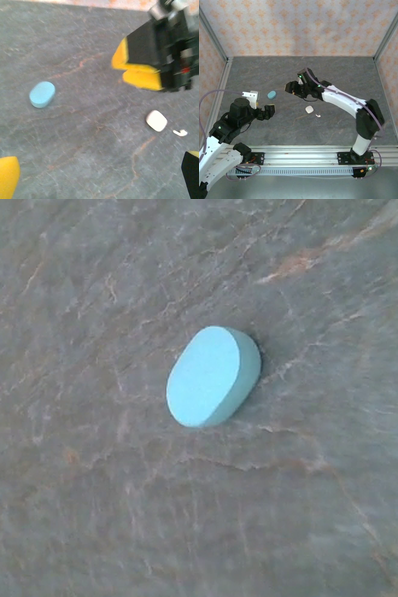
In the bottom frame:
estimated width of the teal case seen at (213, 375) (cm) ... 4.5
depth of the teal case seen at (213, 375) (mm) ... 250
